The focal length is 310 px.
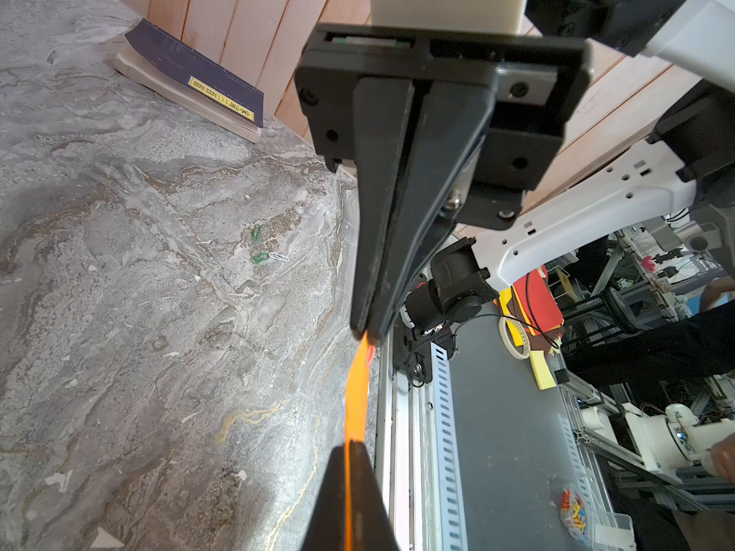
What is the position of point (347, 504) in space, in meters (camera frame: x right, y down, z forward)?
(-0.005, 0.048, 0.068)

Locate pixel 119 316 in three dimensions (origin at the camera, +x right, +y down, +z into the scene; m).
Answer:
(-0.214, 0.033, 0.253)

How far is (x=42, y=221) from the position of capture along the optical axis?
9.78 inches

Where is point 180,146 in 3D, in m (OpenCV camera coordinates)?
(-0.233, -0.150, 0.375)

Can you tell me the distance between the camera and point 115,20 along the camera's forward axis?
1.322 ft

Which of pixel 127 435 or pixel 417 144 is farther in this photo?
pixel 127 435

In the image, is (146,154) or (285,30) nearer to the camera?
(146,154)

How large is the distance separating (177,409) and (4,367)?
114 millimetres

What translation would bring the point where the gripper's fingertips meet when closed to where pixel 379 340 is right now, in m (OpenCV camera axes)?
(0.010, -0.032, 0.010)

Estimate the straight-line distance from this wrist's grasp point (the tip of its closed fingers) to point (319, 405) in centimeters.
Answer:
25.5

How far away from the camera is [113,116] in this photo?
335 mm

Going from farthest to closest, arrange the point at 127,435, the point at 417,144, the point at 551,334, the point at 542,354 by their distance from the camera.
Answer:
the point at 551,334, the point at 542,354, the point at 127,435, the point at 417,144

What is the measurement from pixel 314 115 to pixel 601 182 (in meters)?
0.350

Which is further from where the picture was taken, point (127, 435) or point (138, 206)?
point (138, 206)

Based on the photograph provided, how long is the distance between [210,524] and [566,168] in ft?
2.478

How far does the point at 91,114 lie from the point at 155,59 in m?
0.121

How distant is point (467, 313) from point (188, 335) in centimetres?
33.3

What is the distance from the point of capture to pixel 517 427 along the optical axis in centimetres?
53.9

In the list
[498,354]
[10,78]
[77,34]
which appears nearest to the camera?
[10,78]

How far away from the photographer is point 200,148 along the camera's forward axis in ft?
1.290

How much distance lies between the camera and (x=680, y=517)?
74.7 centimetres

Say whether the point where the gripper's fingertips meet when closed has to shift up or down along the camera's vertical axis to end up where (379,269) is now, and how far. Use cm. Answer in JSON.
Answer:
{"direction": "up", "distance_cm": 5.4}

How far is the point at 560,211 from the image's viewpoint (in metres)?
0.361

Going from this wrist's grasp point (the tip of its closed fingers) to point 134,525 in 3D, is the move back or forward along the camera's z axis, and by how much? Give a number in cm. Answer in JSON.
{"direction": "forward", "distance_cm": 10.7}

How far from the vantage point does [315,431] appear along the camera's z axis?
1.034 feet

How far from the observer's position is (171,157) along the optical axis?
0.358 metres

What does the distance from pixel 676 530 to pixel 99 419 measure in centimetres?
114.3
